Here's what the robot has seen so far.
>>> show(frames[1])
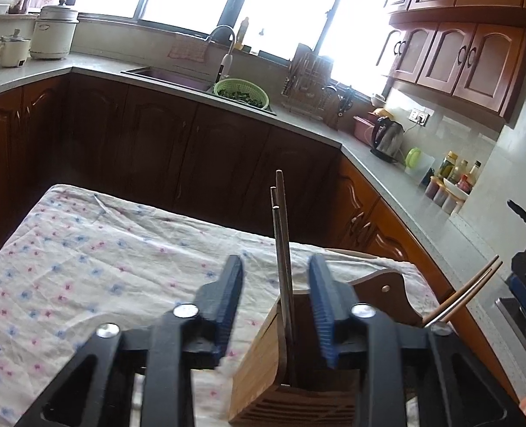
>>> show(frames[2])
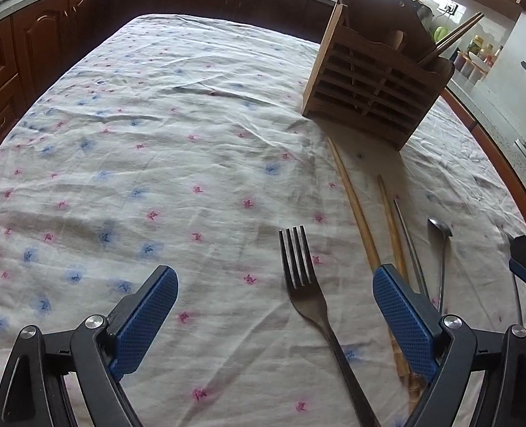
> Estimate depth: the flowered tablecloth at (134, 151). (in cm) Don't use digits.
twenty centimetres
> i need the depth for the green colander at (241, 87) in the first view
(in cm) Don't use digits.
one hundred thirty-eight centimetres
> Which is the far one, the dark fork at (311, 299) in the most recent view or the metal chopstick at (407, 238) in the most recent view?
the metal chopstick
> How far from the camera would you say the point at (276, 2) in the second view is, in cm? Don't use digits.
one hundred centimetres
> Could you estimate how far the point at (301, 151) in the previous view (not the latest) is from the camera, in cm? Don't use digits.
one hundred twenty-five centimetres
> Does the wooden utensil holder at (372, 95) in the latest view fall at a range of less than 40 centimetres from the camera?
yes
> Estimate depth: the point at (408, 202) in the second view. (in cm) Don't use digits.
twenty-five centimetres
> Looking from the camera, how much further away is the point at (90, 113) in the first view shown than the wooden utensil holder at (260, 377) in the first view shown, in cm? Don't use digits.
eighty-eight centimetres
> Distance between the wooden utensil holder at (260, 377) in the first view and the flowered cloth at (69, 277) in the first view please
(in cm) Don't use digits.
twenty-five centimetres
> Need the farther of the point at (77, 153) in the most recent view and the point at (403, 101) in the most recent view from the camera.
the point at (403, 101) in the most recent view
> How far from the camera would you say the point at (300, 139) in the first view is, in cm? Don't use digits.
one hundred twenty-two centimetres
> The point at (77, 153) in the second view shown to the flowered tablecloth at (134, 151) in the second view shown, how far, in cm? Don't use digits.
five centimetres
